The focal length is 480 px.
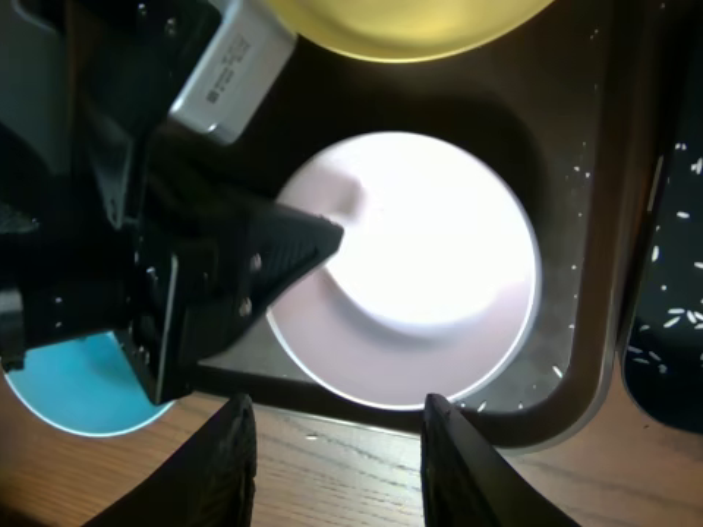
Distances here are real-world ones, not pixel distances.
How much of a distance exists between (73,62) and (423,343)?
26.3 cm

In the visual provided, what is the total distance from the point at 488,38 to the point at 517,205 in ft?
0.247

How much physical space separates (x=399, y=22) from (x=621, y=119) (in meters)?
0.111

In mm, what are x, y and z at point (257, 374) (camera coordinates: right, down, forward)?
(-56, 66, 281)

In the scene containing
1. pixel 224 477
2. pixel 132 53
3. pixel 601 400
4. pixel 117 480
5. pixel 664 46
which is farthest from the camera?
pixel 117 480

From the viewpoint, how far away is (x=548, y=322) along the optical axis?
0.234 m

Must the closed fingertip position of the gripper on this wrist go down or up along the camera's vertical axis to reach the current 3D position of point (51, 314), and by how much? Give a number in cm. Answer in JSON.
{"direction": "up", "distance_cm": 1.9}

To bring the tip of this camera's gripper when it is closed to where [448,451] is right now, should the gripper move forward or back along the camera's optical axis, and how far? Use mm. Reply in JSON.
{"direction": "back", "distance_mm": 21}

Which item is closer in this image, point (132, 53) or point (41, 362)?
point (132, 53)

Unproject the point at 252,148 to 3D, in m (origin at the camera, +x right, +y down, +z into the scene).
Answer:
(-0.055, -0.064, 0.261)

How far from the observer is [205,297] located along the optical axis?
15.3 cm

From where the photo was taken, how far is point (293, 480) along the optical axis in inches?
11.35

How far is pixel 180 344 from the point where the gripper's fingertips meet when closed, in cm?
7.5

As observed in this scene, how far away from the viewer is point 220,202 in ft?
0.519

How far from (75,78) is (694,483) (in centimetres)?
39.9

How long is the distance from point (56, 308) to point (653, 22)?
25.2 centimetres

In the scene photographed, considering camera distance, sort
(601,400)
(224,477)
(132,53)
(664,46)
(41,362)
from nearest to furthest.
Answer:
(224,477) < (132,53) < (664,46) < (601,400) < (41,362)

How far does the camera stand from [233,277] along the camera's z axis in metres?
0.163

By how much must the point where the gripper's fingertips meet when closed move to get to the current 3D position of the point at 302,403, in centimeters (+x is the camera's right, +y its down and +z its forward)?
(-2.5, 4.6, 17.9)

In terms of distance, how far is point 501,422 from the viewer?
0.246 meters

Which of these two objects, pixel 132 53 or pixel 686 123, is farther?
pixel 686 123

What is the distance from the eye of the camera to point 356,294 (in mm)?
255

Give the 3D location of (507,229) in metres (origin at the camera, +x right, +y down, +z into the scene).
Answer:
(0.069, -0.015, 0.214)

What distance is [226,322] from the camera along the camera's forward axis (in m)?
0.171

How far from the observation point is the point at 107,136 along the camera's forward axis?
0.139m

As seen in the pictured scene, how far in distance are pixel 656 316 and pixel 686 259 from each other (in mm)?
28

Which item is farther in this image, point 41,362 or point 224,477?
point 41,362
